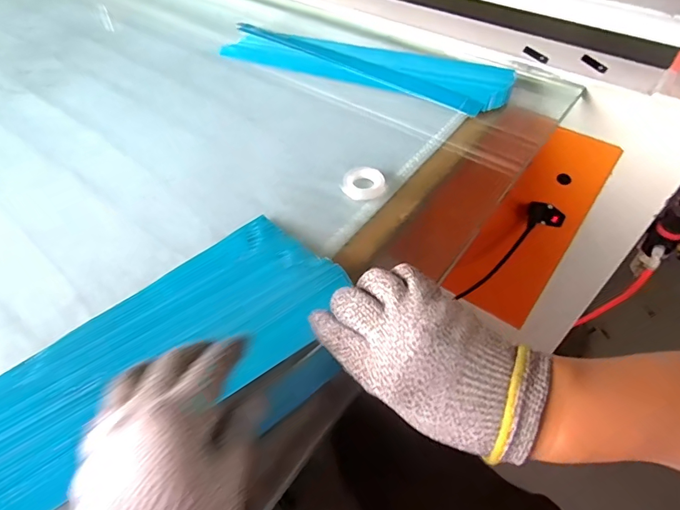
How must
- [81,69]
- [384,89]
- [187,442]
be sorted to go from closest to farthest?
1. [187,442]
2. [384,89]
3. [81,69]

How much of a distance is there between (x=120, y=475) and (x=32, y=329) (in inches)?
9.77

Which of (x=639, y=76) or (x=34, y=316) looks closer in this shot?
(x=34, y=316)

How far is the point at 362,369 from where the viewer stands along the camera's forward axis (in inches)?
10.19

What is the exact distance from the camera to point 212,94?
0.605m

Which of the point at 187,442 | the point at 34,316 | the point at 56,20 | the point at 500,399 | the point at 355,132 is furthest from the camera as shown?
the point at 56,20

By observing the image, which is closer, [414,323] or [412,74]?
[414,323]

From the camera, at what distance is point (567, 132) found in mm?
650

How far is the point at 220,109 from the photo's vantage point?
0.576m

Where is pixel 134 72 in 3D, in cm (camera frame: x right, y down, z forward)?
(-30.7, -27.3, 65.0)

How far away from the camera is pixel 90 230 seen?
0.450 metres

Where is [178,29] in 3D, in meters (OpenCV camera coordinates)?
(-0.271, -0.378, 0.728)

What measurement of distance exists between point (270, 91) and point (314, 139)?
127 mm

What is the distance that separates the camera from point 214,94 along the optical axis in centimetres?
60.2

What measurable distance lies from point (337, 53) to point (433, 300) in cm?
49.0

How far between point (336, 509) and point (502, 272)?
617 mm

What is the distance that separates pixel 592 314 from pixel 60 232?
916mm

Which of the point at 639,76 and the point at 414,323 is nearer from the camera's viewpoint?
the point at 414,323

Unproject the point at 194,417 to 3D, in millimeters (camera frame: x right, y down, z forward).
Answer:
(-70, 78, 218)

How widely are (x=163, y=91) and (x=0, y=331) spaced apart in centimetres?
38.5

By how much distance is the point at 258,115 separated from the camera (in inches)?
22.42

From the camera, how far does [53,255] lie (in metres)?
0.426

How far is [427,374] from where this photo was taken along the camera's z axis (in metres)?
0.242
